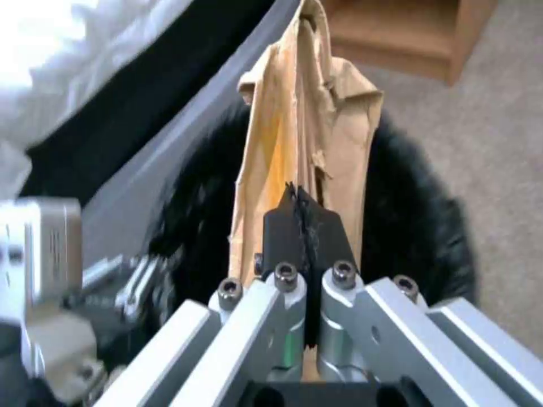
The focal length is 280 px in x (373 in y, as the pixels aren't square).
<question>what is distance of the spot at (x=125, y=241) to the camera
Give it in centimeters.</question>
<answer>The camera is 63.9 centimetres from the spot at (x=125, y=241).</answer>
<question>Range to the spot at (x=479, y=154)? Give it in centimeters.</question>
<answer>It's about 56.4 centimetres away.</answer>
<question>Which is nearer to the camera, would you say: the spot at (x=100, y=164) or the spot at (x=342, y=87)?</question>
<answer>Looks like the spot at (x=342, y=87).</answer>
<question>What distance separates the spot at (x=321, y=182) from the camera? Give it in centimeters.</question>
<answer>Approximately 16.8 centimetres.</answer>
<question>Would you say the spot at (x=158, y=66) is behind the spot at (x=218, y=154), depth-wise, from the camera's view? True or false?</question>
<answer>true</answer>
